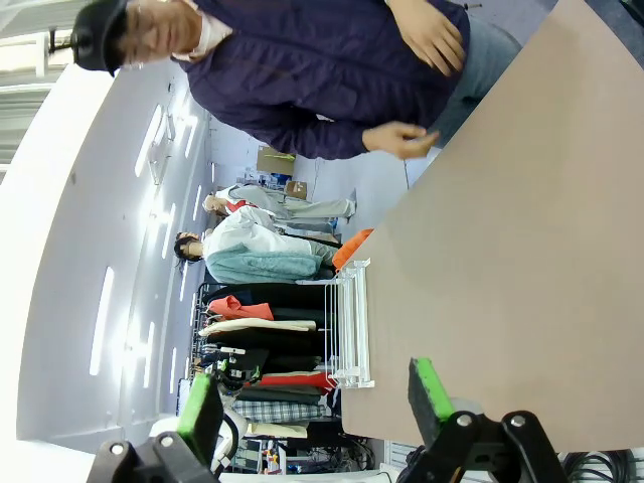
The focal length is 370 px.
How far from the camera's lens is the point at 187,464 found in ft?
0.265

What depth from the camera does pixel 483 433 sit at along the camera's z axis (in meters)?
0.091

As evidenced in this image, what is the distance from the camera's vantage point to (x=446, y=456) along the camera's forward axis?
0.083 meters

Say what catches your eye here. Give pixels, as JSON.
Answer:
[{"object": "dispenser", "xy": [353, 323]}]

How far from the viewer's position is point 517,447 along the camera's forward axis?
0.263ft

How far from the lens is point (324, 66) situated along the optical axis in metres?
0.618

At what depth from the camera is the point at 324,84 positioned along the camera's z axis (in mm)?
640
